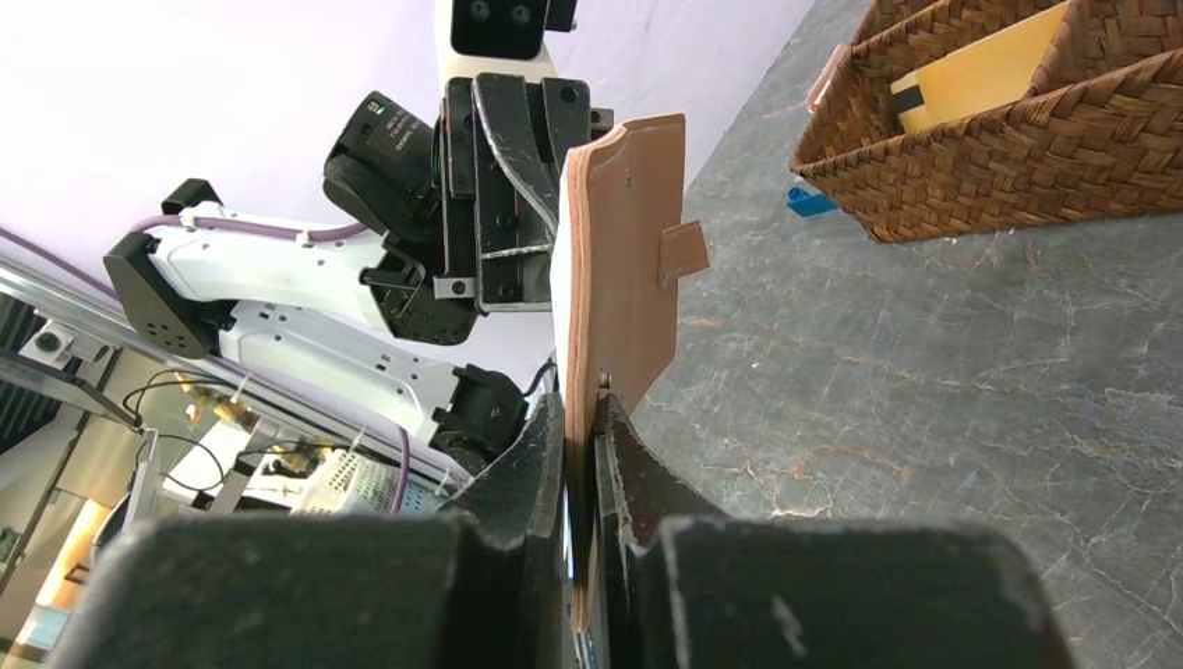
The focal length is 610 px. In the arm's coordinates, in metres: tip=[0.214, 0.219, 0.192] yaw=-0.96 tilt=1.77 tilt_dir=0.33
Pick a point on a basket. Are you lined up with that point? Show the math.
Basket: at (1066, 156)
Going straight down, the gripper lands at: (1019, 655)
Offset right in the image ≈ 0.136 m
Offset up in the image ≈ 0.120 m
Image right, in the arm's axes = (cos(yaw), sin(yaw)) = (cos(-0.96), sin(-0.96)) = (0.574, -0.819)
Image up, in the arm's axes = (-sin(yaw), cos(yaw)) = (0.819, 0.574)
Move = offset right × image right + offset up × image up = 0.136 × (0.574, -0.819) + 0.120 × (0.819, 0.574) = (0.176, -0.043) m
Goal = tip + move = (0.214, 0.219) + (0.176, -0.043) = (0.390, 0.176) m
Distance to move = √(0.176² + (-0.043)²) = 0.181 m
Lined up (within 0.02 m)? 0.181 ≥ 0.02, so no
